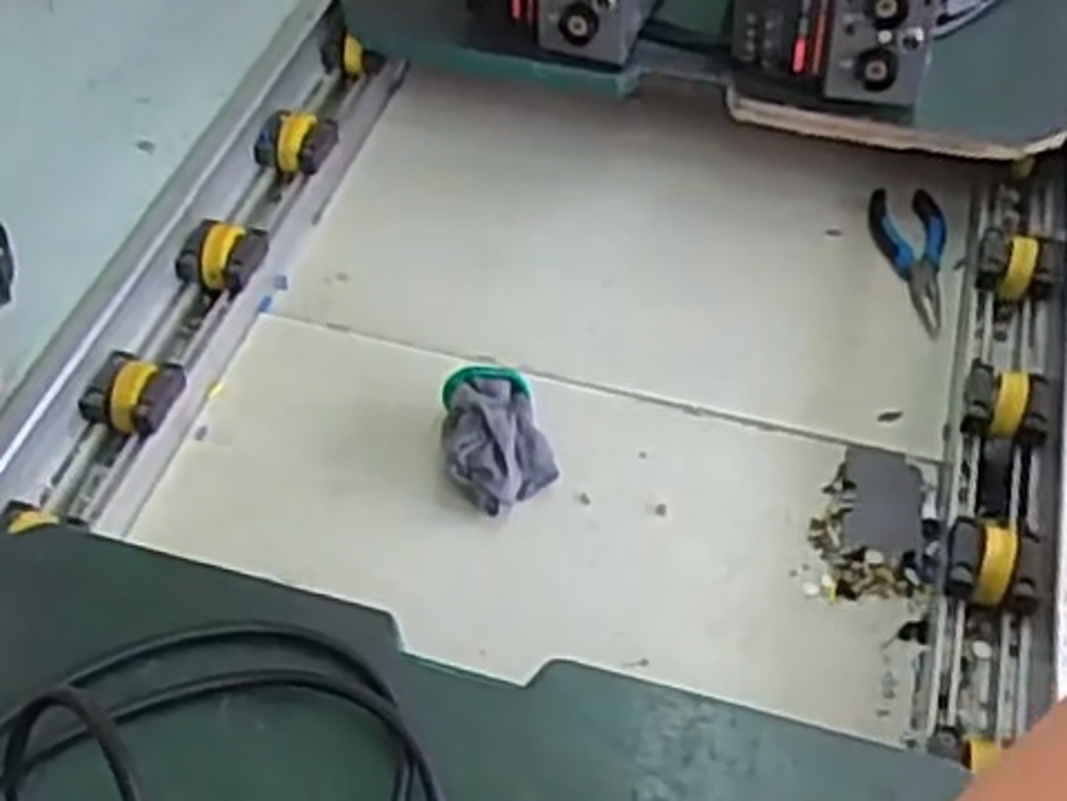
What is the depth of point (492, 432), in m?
0.89
